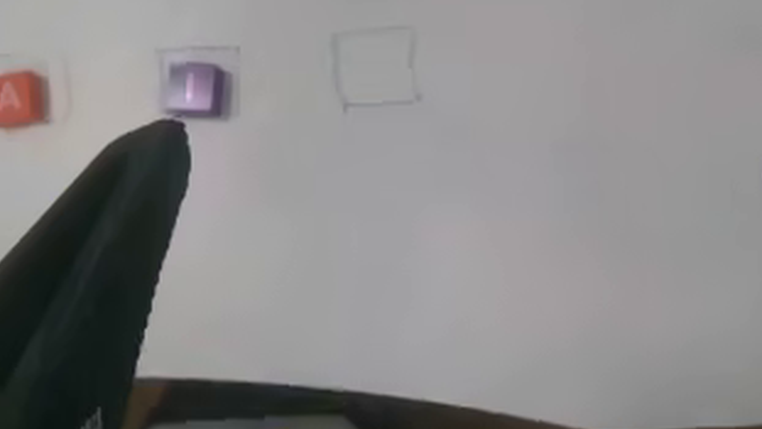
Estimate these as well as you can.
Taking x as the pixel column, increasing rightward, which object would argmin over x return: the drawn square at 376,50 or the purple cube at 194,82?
the purple cube

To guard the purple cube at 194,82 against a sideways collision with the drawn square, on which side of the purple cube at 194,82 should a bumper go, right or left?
right

